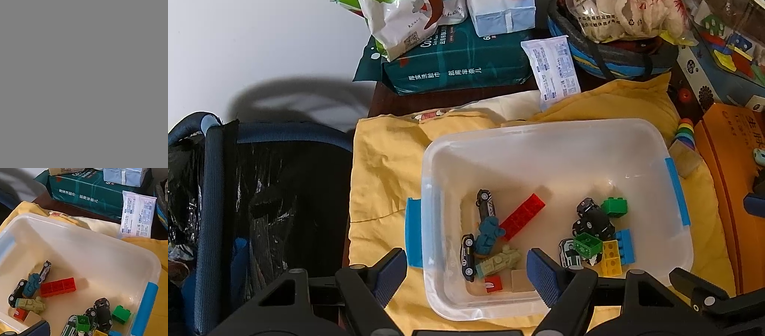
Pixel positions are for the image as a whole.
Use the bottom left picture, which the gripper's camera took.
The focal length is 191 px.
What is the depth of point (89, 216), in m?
0.53
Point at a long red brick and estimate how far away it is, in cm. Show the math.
Position in the image: (58, 287)
Endpoints: (40, 291), (75, 283)
Apparent span = sqrt((75 - 40)**2 + (291 - 283)**2) = 36 px
Real span ~ 7.5 cm
Depth = focal length * real span / apparent span = 191 * 7.5 / 36 = 39.8 cm
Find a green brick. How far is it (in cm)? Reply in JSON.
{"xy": [121, 314], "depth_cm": 35.1}
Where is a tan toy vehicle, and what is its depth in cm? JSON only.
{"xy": [31, 304], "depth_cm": 35.7}
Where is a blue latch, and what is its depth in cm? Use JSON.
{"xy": [145, 311], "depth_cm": 23.4}
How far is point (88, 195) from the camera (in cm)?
49.5
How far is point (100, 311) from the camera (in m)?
0.36
